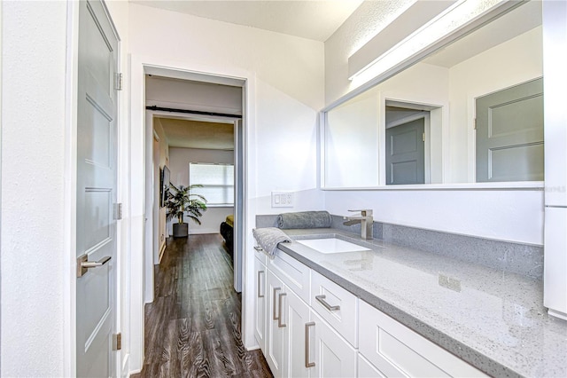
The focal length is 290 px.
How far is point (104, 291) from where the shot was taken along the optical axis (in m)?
1.41

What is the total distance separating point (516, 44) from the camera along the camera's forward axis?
1012mm

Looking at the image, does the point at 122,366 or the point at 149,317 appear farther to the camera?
the point at 149,317

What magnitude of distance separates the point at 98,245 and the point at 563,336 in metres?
1.58

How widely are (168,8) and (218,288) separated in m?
2.83

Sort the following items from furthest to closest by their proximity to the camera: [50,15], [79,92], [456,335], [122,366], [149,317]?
[149,317], [122,366], [79,92], [50,15], [456,335]

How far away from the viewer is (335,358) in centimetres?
102

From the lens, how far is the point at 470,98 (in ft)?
3.87

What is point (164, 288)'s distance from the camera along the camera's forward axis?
135 inches

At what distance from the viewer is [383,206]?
5.61 feet

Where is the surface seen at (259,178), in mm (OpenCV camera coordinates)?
(-182, -76, 2133)

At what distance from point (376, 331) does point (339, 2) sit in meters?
1.90

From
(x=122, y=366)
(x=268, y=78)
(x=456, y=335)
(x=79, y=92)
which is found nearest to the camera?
(x=456, y=335)

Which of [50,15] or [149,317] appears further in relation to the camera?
[149,317]

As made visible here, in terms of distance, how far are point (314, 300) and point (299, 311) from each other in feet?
0.58

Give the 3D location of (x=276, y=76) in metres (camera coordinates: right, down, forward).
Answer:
(-0.05, -0.87, 2.21)

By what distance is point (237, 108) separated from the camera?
3018mm

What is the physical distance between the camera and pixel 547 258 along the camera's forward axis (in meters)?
0.69

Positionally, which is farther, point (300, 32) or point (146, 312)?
point (146, 312)

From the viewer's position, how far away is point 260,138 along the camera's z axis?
84.3 inches

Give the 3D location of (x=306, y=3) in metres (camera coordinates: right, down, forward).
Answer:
(0.15, -1.19, 1.83)

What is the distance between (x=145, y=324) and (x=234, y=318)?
0.77 m

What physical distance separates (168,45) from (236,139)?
4.37 feet
